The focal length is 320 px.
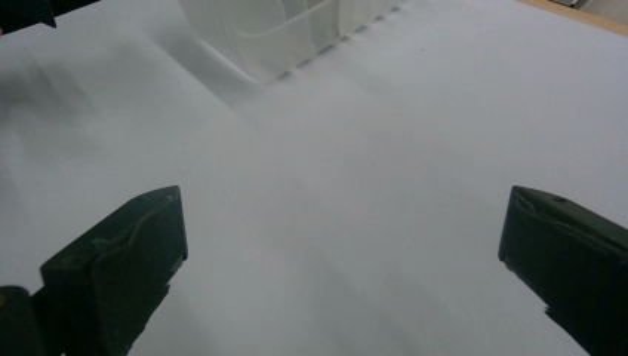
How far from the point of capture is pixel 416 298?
176mm

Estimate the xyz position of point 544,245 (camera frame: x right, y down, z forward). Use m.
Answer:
(0.053, 0.015, 0.073)

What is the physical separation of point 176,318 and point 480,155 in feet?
0.722

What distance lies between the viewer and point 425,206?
8.11 inches

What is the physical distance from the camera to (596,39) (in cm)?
28.8

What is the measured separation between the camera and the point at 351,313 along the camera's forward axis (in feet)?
0.570

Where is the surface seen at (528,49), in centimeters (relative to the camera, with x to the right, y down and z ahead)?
(19.2, -11.5, 28.6)

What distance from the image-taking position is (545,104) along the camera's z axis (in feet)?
0.812

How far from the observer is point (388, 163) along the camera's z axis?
0.227 m

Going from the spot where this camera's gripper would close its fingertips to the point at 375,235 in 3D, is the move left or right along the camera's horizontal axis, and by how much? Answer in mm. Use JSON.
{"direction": "right", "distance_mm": 29}

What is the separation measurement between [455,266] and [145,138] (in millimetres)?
242

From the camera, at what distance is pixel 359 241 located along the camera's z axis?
0.196m

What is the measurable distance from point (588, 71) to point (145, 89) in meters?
0.382

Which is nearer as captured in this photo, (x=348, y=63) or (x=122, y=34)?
(x=348, y=63)

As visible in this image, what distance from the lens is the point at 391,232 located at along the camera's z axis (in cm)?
19.8

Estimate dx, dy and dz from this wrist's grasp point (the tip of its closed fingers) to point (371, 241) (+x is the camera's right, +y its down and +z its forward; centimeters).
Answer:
(2.6, 3.2, 8.4)

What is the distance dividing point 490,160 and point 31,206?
325mm

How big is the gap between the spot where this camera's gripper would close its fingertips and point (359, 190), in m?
0.106

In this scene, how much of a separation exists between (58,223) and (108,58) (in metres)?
0.189

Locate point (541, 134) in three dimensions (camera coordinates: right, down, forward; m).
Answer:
(0.165, -0.031, 0.231)

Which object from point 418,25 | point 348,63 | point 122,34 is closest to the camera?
point 348,63

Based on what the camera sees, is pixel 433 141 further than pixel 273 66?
No

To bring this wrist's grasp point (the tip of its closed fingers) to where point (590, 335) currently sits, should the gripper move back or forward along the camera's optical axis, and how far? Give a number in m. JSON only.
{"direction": "back", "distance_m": 0.048}

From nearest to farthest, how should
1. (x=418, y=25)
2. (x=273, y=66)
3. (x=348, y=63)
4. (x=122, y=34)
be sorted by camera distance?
(x=273, y=66)
(x=348, y=63)
(x=418, y=25)
(x=122, y=34)

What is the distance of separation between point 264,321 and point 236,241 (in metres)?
0.052

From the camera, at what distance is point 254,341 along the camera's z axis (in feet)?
0.554

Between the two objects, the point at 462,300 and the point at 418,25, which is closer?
the point at 462,300
